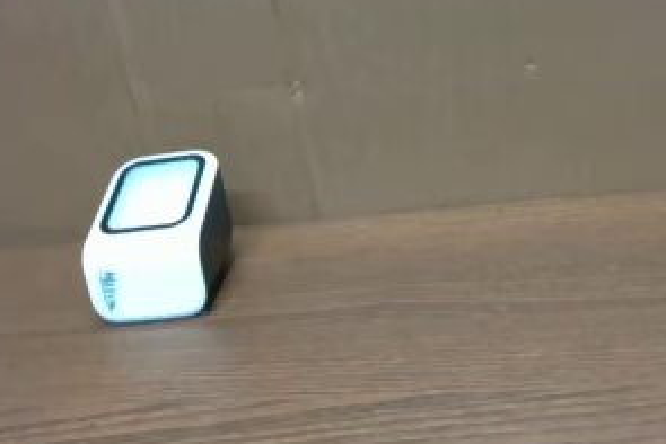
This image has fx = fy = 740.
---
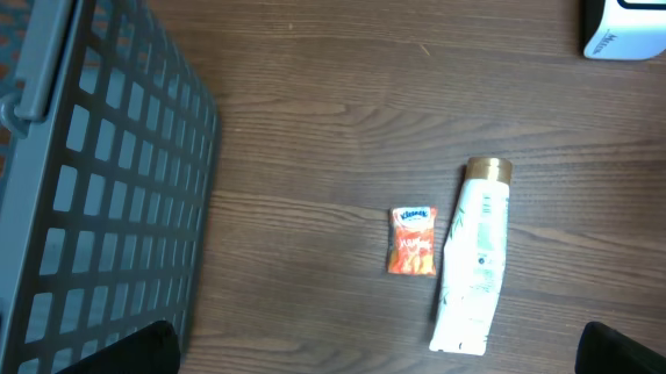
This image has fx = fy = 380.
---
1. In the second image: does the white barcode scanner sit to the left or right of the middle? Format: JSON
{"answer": "right"}
